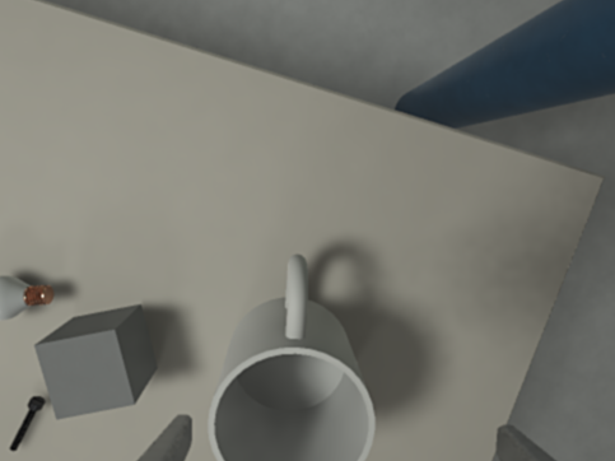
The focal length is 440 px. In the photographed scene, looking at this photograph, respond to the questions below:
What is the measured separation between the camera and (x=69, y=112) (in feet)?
0.843

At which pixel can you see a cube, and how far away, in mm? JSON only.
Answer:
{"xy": [97, 362], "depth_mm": 234}

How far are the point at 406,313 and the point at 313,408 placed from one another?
0.285 ft

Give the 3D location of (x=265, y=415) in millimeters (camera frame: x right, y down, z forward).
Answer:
(-27, 118, 276)

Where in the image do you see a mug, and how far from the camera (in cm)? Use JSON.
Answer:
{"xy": [290, 400], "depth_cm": 28.7}

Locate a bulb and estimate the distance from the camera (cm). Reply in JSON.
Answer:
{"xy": [10, 297], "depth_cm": 24.9}

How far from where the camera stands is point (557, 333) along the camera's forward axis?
3.116 ft

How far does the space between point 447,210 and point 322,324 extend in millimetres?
108

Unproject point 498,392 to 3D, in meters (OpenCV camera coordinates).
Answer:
(0.129, 0.110, 0.299)

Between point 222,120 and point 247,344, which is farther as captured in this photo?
point 222,120

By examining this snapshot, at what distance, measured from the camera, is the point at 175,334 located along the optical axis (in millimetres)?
280

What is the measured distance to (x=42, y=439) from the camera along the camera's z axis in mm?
286

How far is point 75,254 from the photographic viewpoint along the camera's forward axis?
269 millimetres

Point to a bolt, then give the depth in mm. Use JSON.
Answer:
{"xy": [33, 409], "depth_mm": 273}

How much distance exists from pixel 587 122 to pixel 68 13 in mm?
949

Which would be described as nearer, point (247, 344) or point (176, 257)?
point (247, 344)

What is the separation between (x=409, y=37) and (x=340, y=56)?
0.137m

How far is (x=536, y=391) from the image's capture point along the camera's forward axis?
967 millimetres

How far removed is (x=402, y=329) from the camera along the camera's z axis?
0.288m

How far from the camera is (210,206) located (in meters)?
0.270
